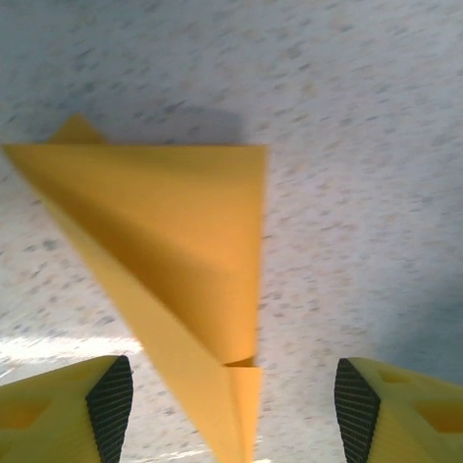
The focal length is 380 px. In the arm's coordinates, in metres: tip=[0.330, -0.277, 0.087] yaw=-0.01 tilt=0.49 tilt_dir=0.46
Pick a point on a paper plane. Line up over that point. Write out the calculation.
Paper plane: pixel (179, 246)
Going straight down, the gripper lands at: (160, 280)
Gap right in the image ≈ 0.008 m
Gap up in the image ≈ 0.013 m
Image right, in the arm's axes = (cos(yaw), sin(yaw)) = (cos(-0.01), sin(-0.01)) = (1.000, -0.010)
Image up, in the arm's axes = (-sin(yaw), cos(yaw)) = (0.010, 1.000)
Move = gap right · image right + gap up · image up = 0.008 · (1.000, -0.010) + 0.013 · (0.010, 1.000) = (0.008, 0.013) m
New position = tip + move = (0.330, -0.277) + (0.008, 0.013) = (0.338, -0.264) m
Length of the move = √(0.008² + 0.013²) = 0.015 m
Lined up before the move (within 0.02 m)? 0.015 < 0.02, so yes
